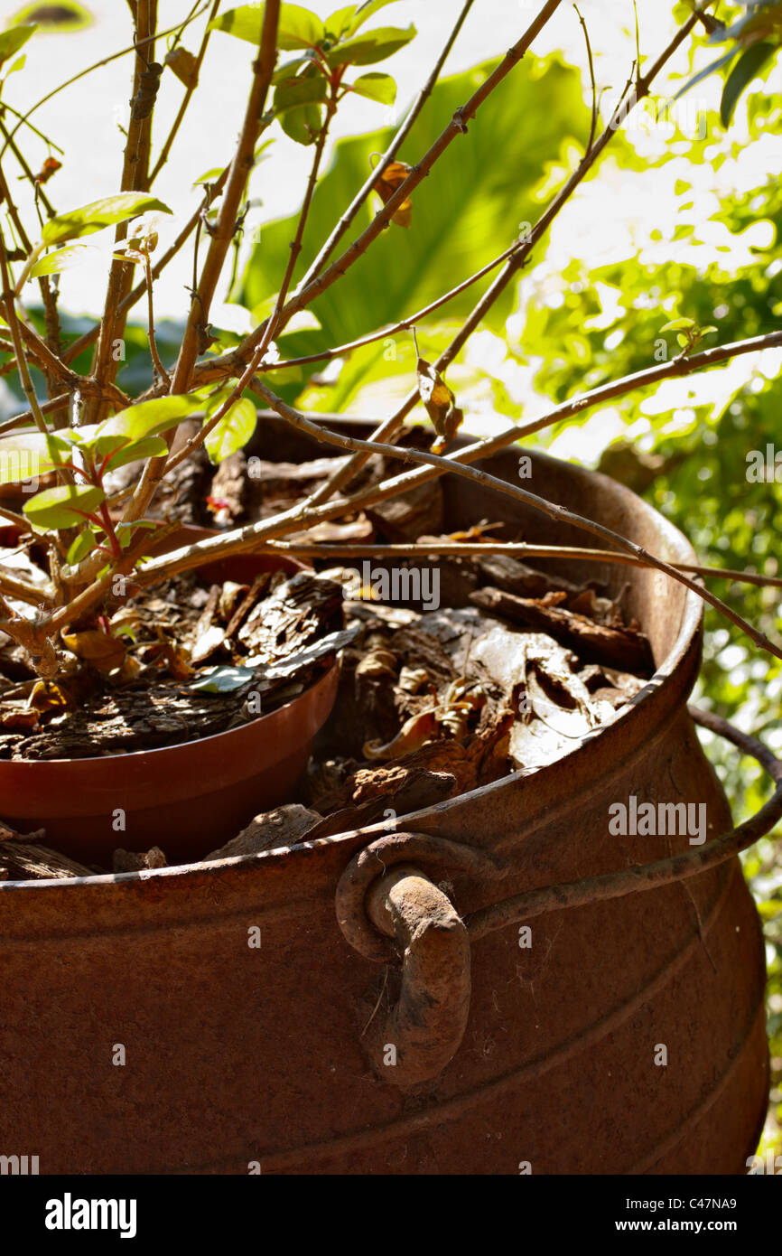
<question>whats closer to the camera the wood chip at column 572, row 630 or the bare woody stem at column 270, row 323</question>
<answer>The bare woody stem</answer>
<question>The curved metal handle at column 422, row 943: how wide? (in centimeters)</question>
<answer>Roughly 4 cm</answer>
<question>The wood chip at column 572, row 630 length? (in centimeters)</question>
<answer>Roughly 10 cm</answer>
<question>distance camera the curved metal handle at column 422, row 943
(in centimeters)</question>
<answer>Roughly 60 cm</answer>
